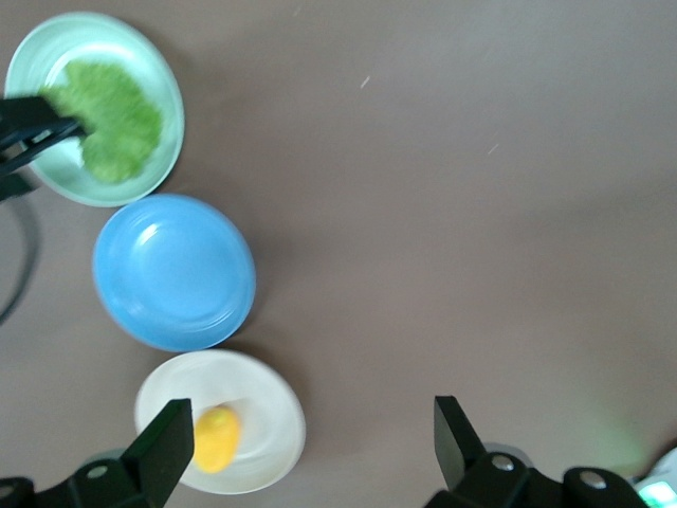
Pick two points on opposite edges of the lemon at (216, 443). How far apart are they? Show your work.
Real size: about 7.8 cm
Opposite edges: (216, 472), (218, 407)
Apparent size = sqrt((218 - 216)^2 + (472 - 407)^2) = 65 px
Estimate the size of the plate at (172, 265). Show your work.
Real size: about 19.1 cm
Opposite edges: (93, 272), (254, 272)
Apparent size = 254 - 93 = 161 px
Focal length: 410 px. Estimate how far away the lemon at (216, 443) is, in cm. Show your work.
Depth = focal length * real size / apparent size = 410 * 7.8 / 65 = 49.2 cm
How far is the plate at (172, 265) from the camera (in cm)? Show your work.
Depth = focal length * real size / apparent size = 410 * 19.1 / 161 = 48.6 cm
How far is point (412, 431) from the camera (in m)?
0.558
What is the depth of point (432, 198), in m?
0.469
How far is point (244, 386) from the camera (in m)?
0.548
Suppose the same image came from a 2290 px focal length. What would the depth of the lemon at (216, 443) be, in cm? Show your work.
Depth = focal length * real size / apparent size = 2290 * 7.8 / 65 = 274.8 cm
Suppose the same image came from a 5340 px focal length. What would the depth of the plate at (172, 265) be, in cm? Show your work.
Depth = focal length * real size / apparent size = 5340 * 19.1 / 161 = 633.5 cm
